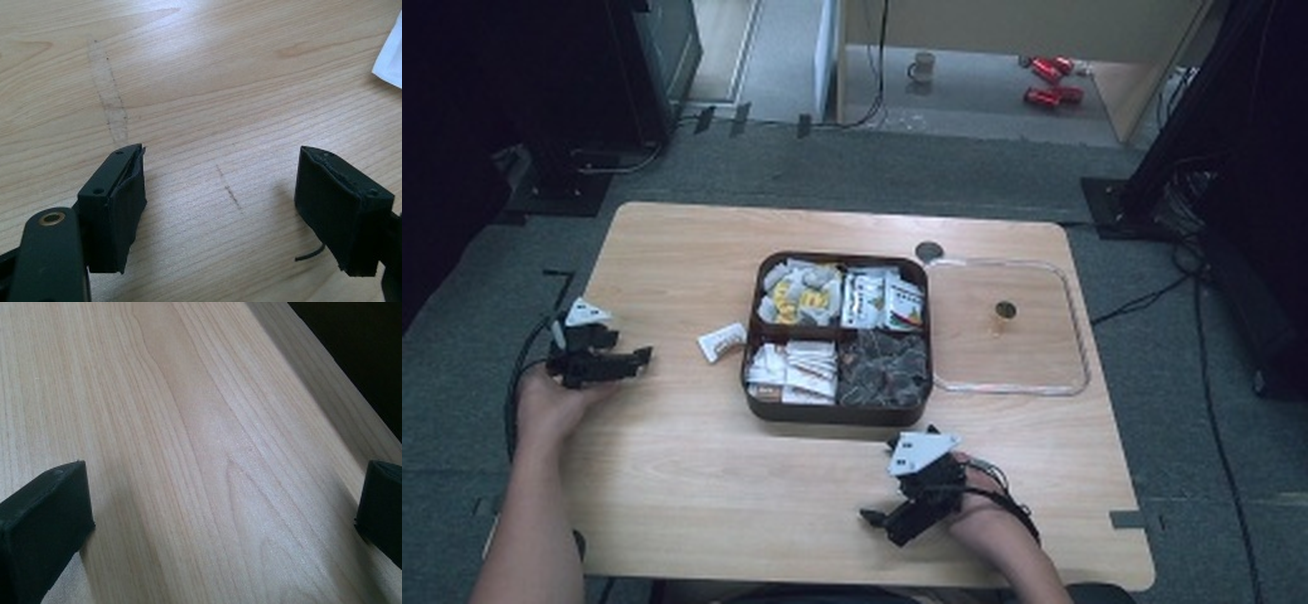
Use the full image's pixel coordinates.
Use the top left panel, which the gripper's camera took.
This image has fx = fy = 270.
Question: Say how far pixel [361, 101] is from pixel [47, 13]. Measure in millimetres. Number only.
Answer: 179

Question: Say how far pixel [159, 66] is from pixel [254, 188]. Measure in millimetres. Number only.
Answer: 79

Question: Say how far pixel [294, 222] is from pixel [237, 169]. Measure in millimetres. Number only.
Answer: 31

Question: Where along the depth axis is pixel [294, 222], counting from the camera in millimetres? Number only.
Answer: 109

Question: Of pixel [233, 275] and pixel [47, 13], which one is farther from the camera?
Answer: pixel [47, 13]

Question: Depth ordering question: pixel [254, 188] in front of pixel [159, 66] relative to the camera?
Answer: Yep

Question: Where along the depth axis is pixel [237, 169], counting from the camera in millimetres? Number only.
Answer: 118

